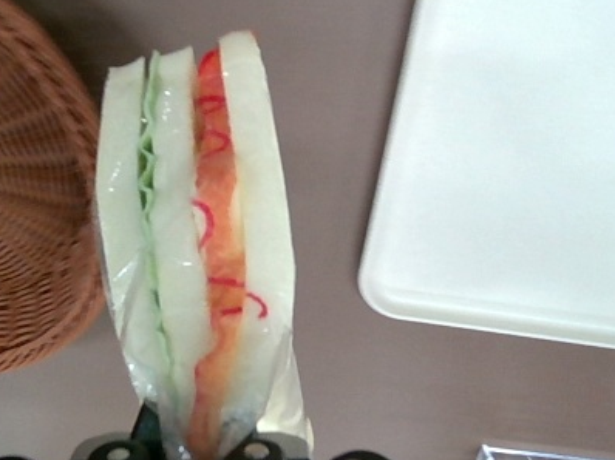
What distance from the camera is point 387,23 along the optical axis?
343 millimetres

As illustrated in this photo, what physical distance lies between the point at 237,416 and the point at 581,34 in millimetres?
309

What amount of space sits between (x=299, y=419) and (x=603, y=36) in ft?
0.982

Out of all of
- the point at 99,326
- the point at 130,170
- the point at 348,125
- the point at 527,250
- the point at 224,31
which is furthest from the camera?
the point at 99,326

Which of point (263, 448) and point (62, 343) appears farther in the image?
point (62, 343)

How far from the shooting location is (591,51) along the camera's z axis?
0.345 meters

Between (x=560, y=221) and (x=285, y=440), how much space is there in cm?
32.4

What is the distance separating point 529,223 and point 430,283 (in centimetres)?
7.7

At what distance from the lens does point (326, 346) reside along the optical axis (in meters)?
0.464

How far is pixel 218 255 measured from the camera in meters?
0.137

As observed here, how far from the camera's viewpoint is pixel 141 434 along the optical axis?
4.99 inches

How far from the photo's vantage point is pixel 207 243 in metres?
0.138

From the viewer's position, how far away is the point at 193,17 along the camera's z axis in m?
0.345

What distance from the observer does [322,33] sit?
0.347 meters

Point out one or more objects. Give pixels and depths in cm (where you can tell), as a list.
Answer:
- tray [583, 128]: 36.8 cm
- clear-wrapped sandwich [195, 281]

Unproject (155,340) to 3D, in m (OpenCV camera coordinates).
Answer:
(-0.034, 0.024, 0.132)

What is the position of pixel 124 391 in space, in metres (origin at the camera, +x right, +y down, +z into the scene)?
(-0.153, 0.134, 0.496)

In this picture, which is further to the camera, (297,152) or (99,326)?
(99,326)
